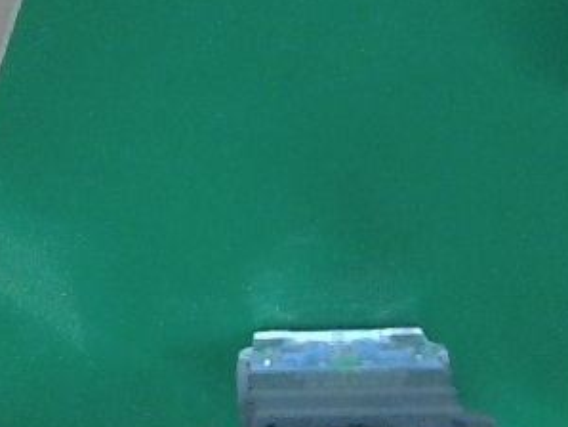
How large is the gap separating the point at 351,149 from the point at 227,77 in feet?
0.086

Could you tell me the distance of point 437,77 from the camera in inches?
6.27

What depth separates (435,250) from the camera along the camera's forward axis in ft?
0.543

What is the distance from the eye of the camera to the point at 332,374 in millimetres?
150

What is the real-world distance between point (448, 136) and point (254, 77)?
37 mm

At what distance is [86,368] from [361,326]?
0.052 metres

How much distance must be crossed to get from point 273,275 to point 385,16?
52 mm

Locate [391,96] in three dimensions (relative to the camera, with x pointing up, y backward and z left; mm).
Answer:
(21, -160, -20)

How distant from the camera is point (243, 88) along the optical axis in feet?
0.522

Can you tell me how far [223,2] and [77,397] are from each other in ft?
0.259

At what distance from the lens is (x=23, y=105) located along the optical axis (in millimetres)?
159

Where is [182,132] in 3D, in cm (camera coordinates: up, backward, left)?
(1.5, -16.0, 1.8)

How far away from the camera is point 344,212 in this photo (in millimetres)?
164

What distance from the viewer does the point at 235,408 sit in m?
0.171

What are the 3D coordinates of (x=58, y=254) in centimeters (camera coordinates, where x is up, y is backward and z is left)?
(-0.8, -16.4, 4.2)

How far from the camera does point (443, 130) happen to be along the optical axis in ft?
0.529

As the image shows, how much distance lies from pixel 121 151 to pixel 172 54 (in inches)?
0.79

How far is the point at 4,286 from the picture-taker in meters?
0.165
